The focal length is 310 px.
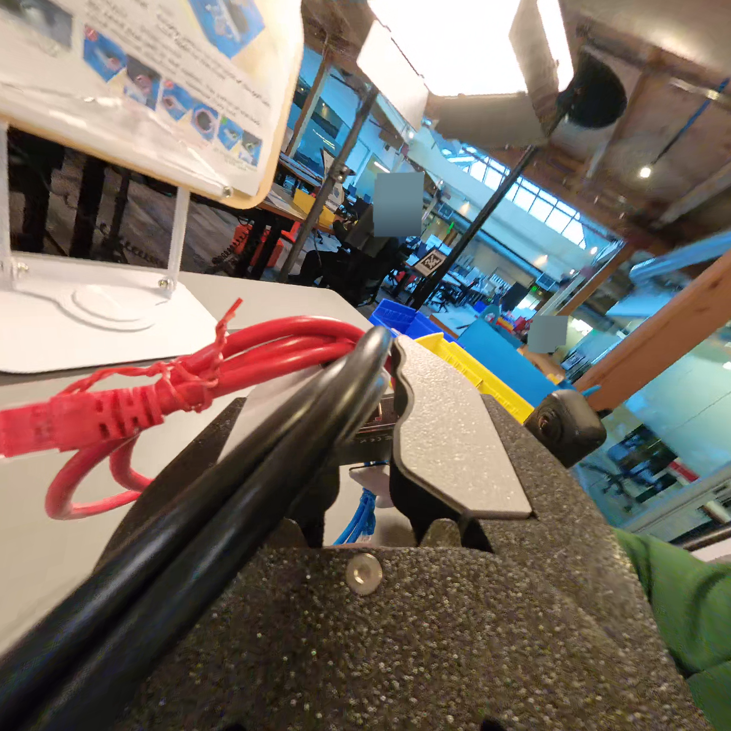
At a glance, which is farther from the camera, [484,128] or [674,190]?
[674,190]

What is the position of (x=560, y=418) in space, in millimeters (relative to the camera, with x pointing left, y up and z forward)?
(-137, -37, 216)

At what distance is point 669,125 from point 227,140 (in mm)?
5123

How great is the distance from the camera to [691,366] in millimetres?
3662

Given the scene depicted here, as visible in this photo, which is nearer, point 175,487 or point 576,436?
point 175,487

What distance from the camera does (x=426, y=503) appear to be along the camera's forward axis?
6.8 cm

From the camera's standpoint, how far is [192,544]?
5.2 centimetres

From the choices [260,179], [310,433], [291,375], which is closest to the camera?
[310,433]

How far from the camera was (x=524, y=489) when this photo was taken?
2.63 inches

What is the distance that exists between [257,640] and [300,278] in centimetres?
299.3

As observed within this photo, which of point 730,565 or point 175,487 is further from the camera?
point 730,565

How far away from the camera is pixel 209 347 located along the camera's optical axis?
0.09m

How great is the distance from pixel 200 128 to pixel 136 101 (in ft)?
0.19

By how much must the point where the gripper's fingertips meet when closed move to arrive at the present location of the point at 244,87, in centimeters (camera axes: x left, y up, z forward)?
(13.2, 29.4, 19.3)

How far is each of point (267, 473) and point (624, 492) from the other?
16.659 ft

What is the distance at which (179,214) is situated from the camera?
0.37 m

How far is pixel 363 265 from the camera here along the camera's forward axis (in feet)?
7.74

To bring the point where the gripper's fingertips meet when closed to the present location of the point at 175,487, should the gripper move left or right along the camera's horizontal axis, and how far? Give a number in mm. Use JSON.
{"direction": "left", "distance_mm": 41}

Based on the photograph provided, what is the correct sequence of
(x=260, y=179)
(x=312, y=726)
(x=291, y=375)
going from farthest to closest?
(x=260, y=179)
(x=291, y=375)
(x=312, y=726)

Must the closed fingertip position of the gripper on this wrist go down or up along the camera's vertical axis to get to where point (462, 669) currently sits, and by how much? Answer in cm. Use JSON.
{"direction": "down", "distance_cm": 5.0}

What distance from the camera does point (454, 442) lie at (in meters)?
0.08

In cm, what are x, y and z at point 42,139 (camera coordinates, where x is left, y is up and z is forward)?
(109.0, 76.1, 103.5)

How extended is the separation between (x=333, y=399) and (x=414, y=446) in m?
0.03

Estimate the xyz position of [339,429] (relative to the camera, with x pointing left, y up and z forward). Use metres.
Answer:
(0.005, -0.013, 0.064)

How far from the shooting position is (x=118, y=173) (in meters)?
2.71

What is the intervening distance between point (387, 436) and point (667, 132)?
5.35 meters

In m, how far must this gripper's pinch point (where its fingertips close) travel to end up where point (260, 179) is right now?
0.37
